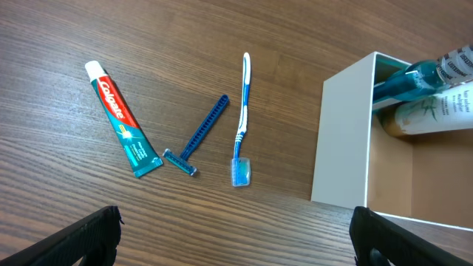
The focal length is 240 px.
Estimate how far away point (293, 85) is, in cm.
36.2
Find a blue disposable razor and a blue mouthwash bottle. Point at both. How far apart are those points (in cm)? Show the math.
Blue disposable razor: at (179, 161), depth: about 29.3 cm
Blue mouthwash bottle: at (429, 77), depth: about 24.3 cm
Difference in the image plane: about 28.3 cm
Depth difference = 29.3 - 24.3 = 5.0 cm
Distance = sqrt(difference in the image plane^2 + depth difference^2) = sqrt(28.3^2 + 5.0^2) = 28.7 cm
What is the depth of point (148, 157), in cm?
28.6
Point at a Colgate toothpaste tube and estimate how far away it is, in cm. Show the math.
Location: (145, 159)
Edge pixels: (94, 60), (150, 171)
Apparent span = sqrt((150 - 94)^2 + (171 - 60)^2) = 124 px
True span: about 14.6 cm
Distance = focal length * true span / apparent span = 240 * 14.6 / 124 = 28.3 cm
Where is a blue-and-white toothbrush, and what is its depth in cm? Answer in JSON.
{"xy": [240, 162], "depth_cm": 31.5}
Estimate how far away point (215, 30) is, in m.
0.344
